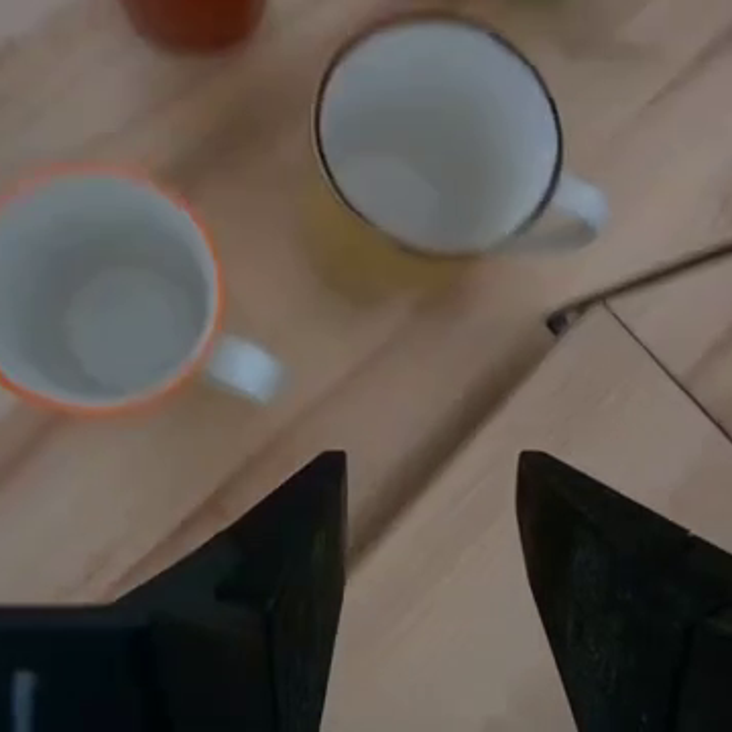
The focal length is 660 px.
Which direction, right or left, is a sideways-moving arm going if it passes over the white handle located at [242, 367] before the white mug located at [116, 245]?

left

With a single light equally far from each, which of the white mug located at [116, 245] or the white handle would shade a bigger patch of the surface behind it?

the white mug

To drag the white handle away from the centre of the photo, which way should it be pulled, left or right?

left

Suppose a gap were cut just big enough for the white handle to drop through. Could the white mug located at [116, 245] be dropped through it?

no

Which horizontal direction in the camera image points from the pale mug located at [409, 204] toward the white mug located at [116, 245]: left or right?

left

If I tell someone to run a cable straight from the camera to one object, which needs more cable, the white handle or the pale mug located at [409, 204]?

the pale mug

